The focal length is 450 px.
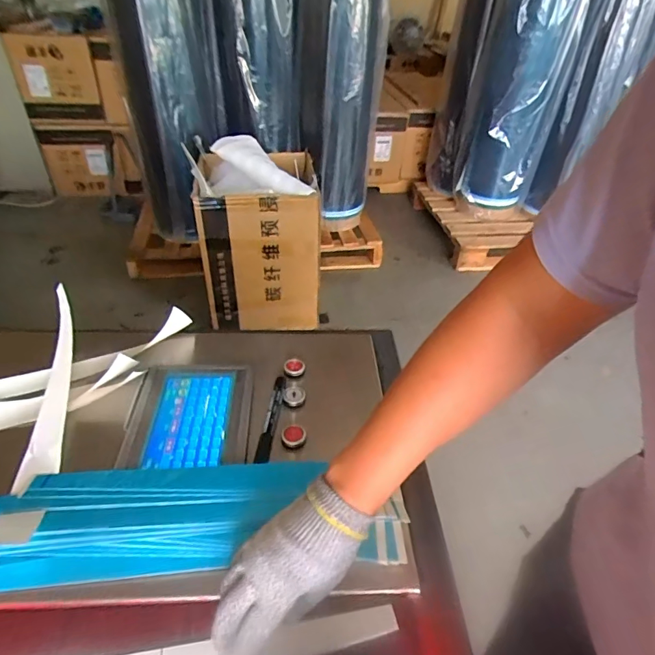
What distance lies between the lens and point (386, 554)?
0.433 metres

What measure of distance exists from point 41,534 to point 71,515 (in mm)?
28

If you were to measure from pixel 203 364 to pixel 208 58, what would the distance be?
1.910m

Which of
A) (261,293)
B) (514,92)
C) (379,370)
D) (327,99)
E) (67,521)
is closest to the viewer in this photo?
(67,521)

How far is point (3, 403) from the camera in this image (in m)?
0.580

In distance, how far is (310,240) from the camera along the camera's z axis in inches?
66.99

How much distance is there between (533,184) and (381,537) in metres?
2.464

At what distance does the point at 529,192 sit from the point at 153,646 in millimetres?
2592

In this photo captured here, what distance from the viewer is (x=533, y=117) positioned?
2287 mm

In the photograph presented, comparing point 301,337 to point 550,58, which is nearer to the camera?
point 301,337

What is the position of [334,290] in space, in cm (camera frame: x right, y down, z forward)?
(3.6, -17.5, 215.9)

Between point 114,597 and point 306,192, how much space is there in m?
1.416

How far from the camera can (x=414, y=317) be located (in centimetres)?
205.2

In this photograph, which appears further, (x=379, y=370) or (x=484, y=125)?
(x=484, y=125)

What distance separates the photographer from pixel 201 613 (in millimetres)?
407

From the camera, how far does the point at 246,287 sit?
1758 millimetres

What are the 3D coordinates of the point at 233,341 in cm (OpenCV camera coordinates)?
(-14.3, 2.1, 69.0)

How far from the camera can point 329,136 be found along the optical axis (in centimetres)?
216.8

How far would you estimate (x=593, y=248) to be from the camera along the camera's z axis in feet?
0.871

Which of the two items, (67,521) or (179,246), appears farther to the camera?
(179,246)

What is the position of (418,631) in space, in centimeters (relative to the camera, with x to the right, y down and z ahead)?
(8.1, 26.8, 40.0)

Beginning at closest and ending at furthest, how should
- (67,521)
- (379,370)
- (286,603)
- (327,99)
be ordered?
1. (286,603)
2. (67,521)
3. (379,370)
4. (327,99)

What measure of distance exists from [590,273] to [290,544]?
0.294 metres
